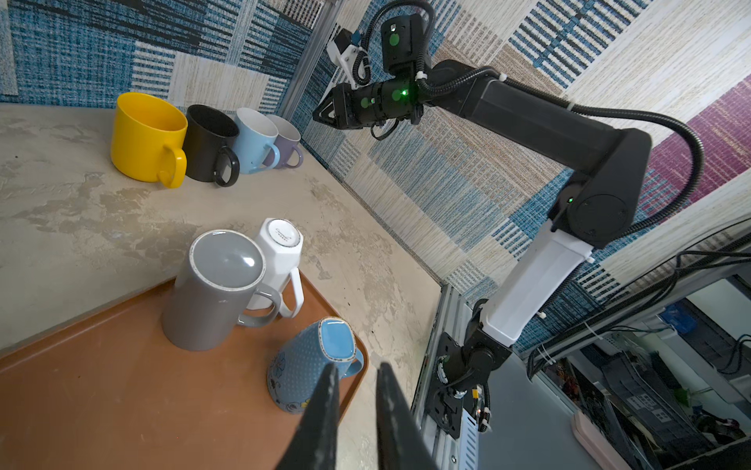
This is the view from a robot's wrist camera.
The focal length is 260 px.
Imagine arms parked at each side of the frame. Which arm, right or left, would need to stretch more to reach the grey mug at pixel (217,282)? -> right
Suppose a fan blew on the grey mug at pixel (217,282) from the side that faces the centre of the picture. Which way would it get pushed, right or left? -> left
